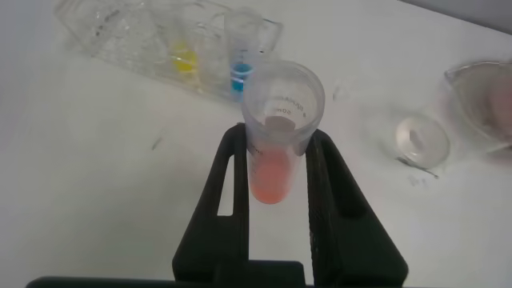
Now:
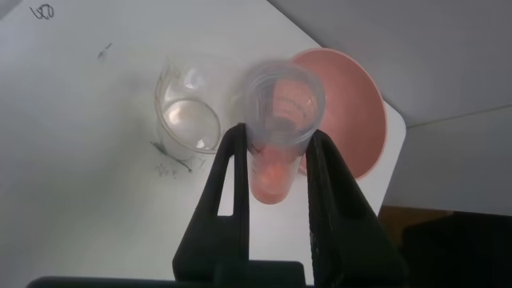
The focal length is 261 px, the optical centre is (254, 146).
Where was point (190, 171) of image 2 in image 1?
[435, 178]
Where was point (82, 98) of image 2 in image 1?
[333, 134]
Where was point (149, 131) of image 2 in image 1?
[389, 150]
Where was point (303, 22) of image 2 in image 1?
[485, 18]
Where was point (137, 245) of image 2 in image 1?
[416, 251]
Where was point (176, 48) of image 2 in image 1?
[383, 77]
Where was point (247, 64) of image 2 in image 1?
[445, 72]
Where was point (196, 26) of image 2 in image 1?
[391, 55]
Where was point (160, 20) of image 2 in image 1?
[363, 58]
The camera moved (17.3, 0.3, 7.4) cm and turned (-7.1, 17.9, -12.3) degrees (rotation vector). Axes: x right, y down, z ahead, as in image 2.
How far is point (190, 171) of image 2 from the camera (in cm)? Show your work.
In image 1: (435, 178)
Lens distortion: small
With the camera's turn undone = (435, 178) rotated by (7.1, -17.9, 12.3) degrees = (326, 168)
Parallax in x = 326 - 190 = 136 px
Pixels from centre = 326 - 254 = 72 px
Depth = (focal length * move right - pixels from centre * move ahead) / parallax = (261 * 17.3 - 72 * 7.4) / 136 = (4515.3 - 532.8) / 136 = 3982.5 / 136 = 29.3 cm
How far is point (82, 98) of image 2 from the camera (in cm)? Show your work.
In image 1: (333, 134)
Lens distortion: small
With the camera's turn undone = (333, 134) rotated by (7.1, -17.9, 12.3) degrees = (254, 111)
Parallax in x = 254 - 82 = 172 px
Pixels from centre = 254 - 254 = 0 px
Depth = (focal length * move right - pixels from centre * move ahead) / parallax = (261 * 17.3 - 0 * 7.4) / 172 = (4515.3 - 0) / 172 = 4515.3 / 172 = 26.3 cm
